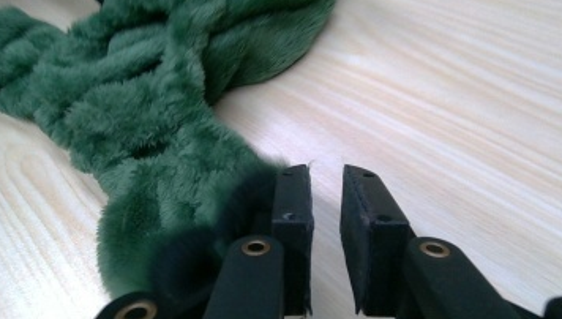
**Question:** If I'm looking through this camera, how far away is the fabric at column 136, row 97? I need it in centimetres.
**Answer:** 16.0

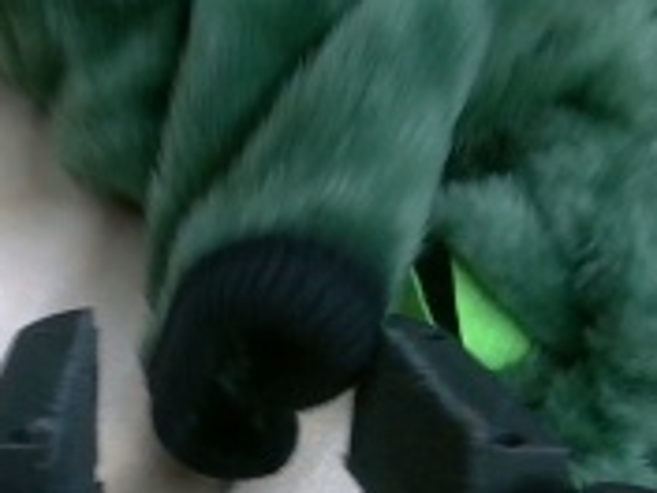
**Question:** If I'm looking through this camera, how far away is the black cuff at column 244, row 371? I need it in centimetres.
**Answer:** 9.7

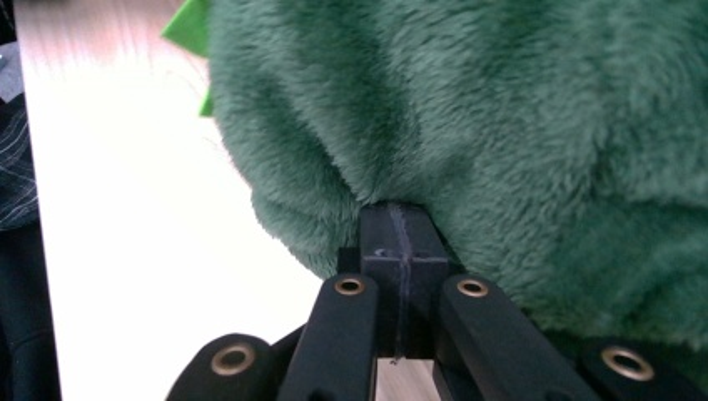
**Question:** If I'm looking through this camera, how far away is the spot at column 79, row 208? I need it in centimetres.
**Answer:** 14.5

